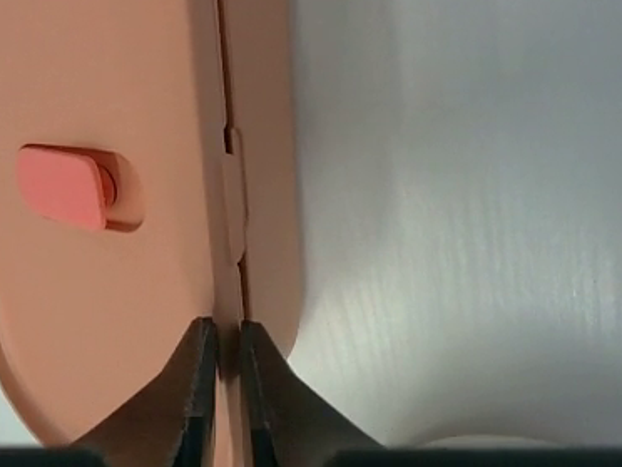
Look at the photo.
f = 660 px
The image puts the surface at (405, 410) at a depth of 21.4 centimetres.
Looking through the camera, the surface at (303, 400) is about 9.6 centimetres away.
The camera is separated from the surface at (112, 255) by 16.0 centimetres.
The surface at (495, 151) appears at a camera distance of 17.0 centimetres.
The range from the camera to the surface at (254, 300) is 15.3 centimetres.
